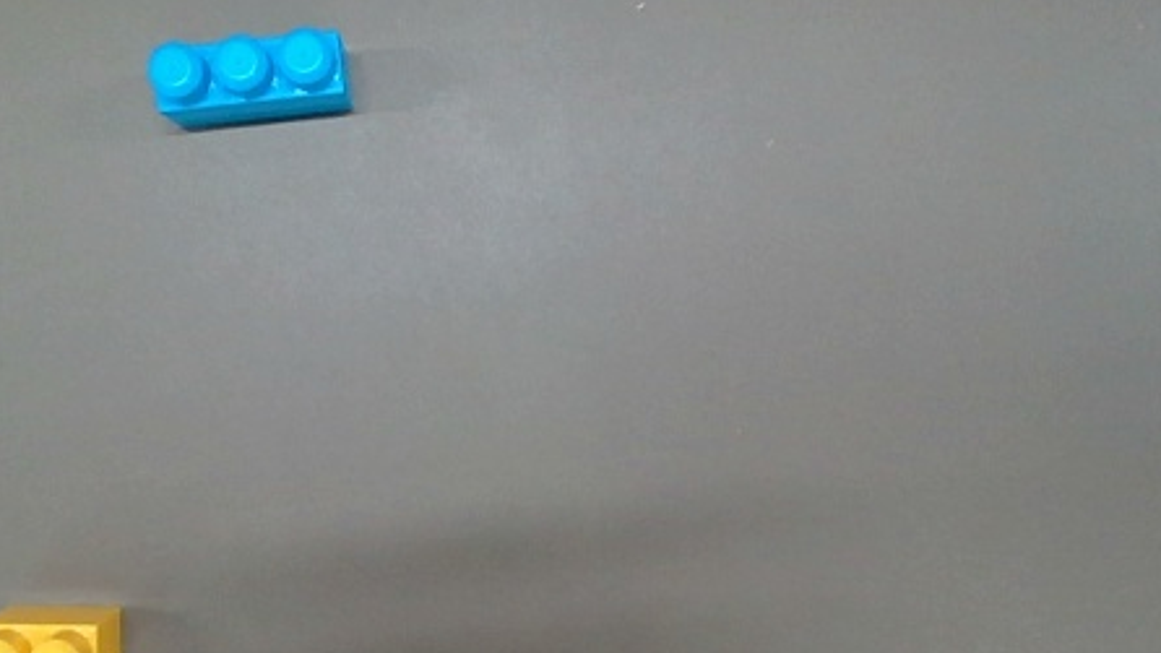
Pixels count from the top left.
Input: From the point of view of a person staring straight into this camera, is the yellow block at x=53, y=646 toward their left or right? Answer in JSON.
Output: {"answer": "right"}
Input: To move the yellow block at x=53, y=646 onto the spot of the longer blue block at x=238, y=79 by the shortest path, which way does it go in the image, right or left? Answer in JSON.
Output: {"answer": "right"}
